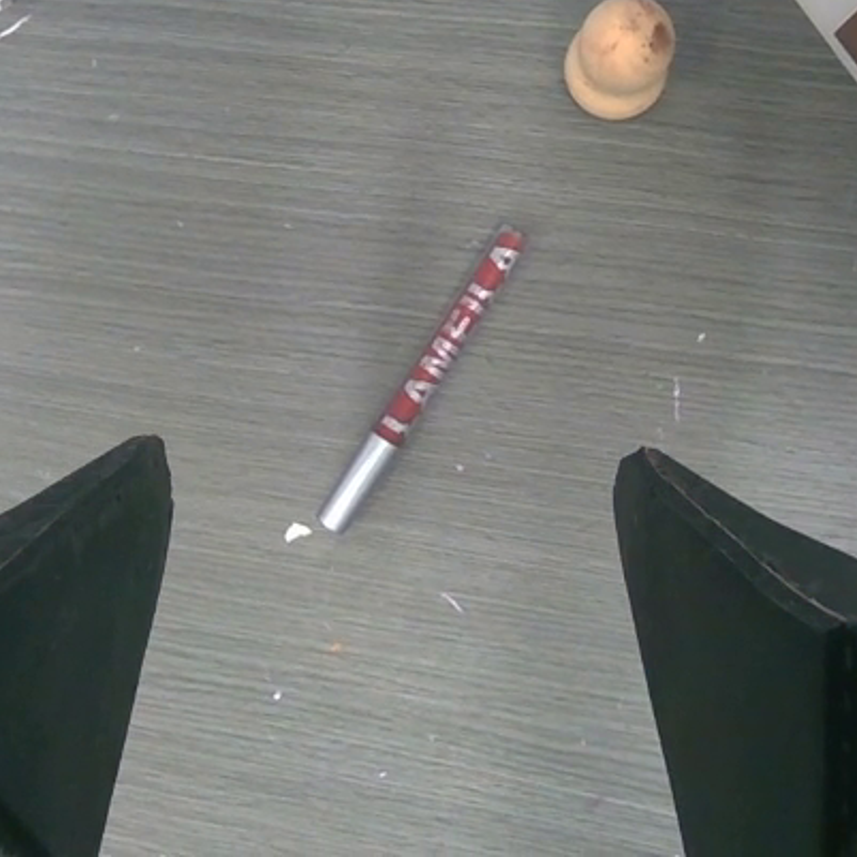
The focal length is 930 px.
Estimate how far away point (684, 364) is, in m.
0.347
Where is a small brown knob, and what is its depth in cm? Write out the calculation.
Location: (622, 45)
Edge pixels: (574, 40), (667, 71)
Span in the image = √((667 - 574)² + (71 - 40)²) = 98 px
Physical span ≈ 3.3 cm
Depth = focal length · physical span / span in the image = 930 · 3.3 / 98 = 31.3 cm
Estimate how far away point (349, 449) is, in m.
0.358
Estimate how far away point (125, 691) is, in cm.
12.8
